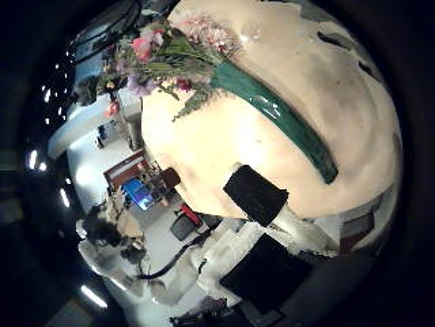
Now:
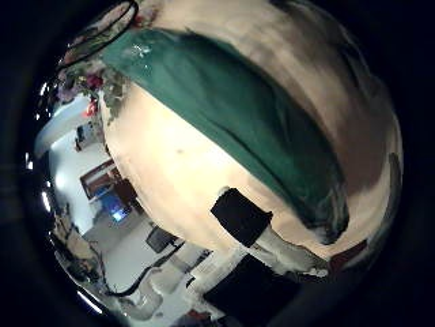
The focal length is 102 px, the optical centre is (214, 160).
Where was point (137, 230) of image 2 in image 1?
[160, 220]
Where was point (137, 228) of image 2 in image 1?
[161, 218]
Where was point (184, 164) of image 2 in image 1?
[259, 147]
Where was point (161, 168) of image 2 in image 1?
[236, 151]
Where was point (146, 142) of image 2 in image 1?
[226, 135]
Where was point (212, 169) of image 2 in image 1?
[276, 149]
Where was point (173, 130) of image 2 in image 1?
[256, 129]
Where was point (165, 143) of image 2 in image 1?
[247, 136]
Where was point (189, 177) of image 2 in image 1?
[260, 154]
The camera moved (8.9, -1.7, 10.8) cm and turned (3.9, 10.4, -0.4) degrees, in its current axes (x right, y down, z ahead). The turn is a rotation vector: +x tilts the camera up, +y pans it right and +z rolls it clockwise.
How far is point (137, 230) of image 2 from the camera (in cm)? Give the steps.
Match in image 1: (160, 220)
Lens distortion: too large to triangulate
Depth ≈ 189.3 cm
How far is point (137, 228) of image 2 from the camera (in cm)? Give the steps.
Match in image 1: (161, 218)
Lens distortion: too large to triangulate
Depth ≈ 194.6 cm
